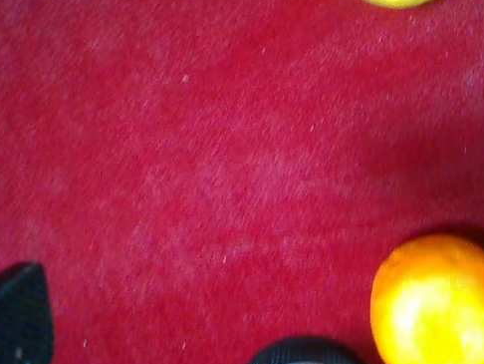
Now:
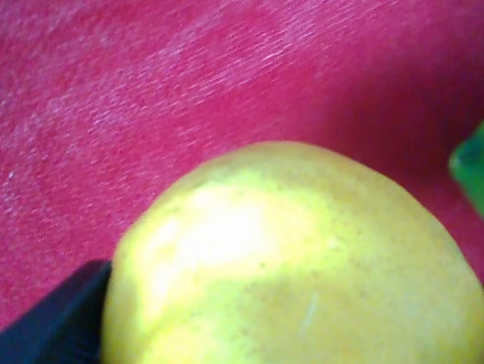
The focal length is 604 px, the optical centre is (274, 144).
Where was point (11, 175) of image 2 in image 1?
out of view
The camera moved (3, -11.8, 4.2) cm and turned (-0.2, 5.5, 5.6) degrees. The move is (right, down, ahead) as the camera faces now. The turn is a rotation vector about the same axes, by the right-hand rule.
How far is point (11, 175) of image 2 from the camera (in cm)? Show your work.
Match in image 1: out of view, so can't triangulate
Estimated depth ≈ 27.0 cm
